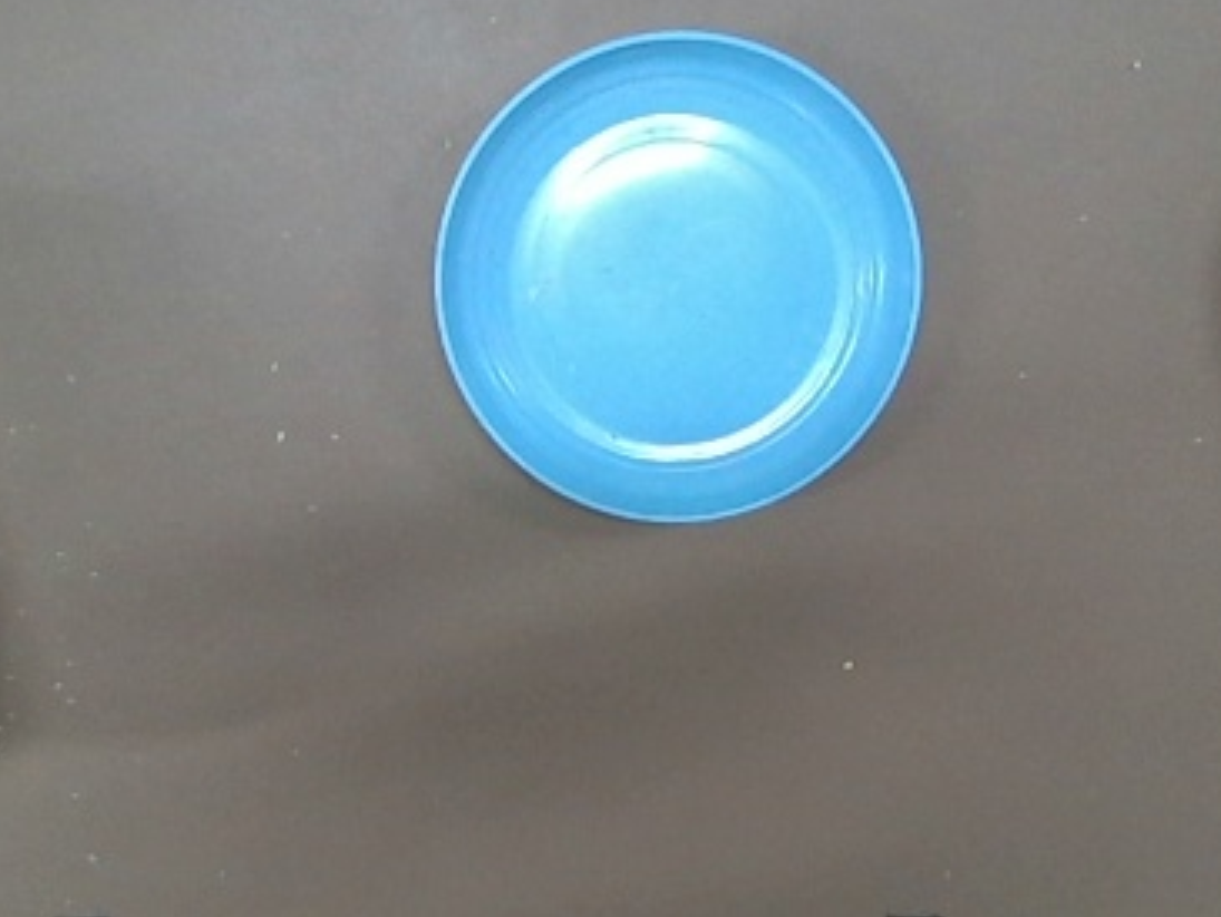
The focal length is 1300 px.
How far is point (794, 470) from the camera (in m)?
0.548
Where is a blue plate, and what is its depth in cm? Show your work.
Position in the image: (677, 266)
Opposite edges: (506, 450), (852, 104)
Apparent size = √((852 − 506)² + (450 − 104)²) = 489 px
True size ≈ 19.8 cm
Distance = focal length × true size ÷ apparent size = 1300 × 19.8 ÷ 489 = 52.6 cm
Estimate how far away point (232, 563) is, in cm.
56.3
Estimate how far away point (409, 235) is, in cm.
54.2
